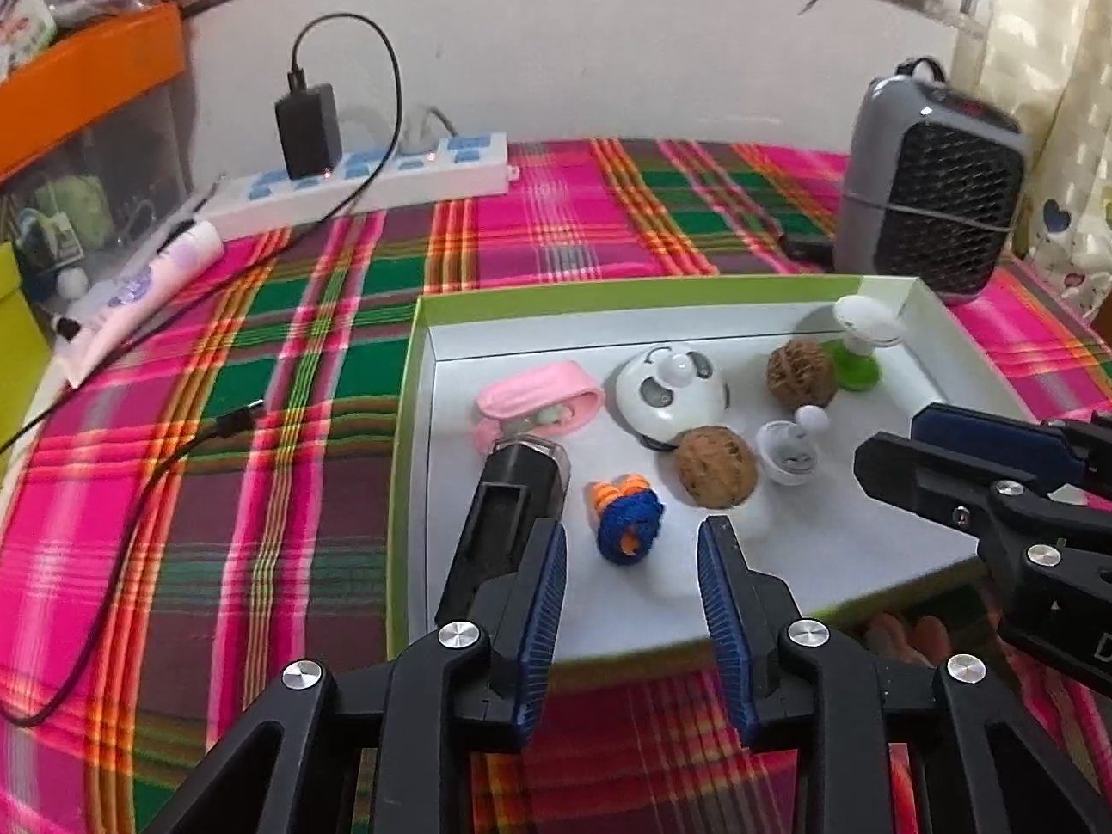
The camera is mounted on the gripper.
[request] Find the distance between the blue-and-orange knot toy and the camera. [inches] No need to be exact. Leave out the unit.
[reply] 6
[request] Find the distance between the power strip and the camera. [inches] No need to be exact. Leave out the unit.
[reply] 13
